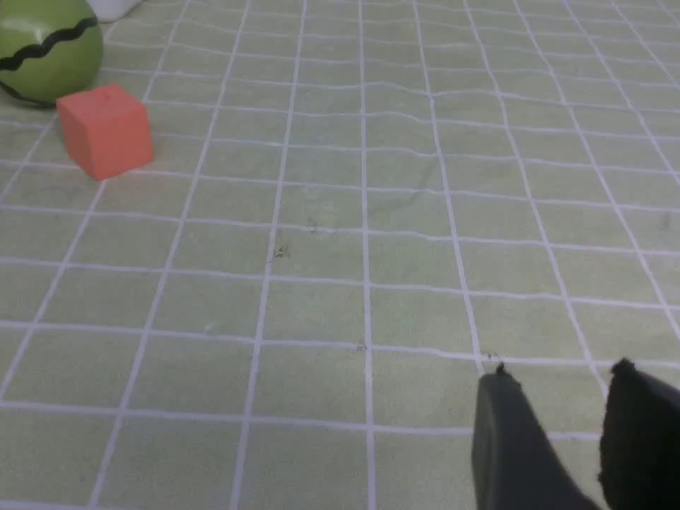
The spot at (639, 23) is further than the spot at (496, 189) by how much?
approximately 0.198 metres
how far away is the spot at (554, 273) from the camera in this shot
approximately 0.347 metres
In this picture, how far from the camera is the spot at (94, 246)?
approximately 0.338 metres
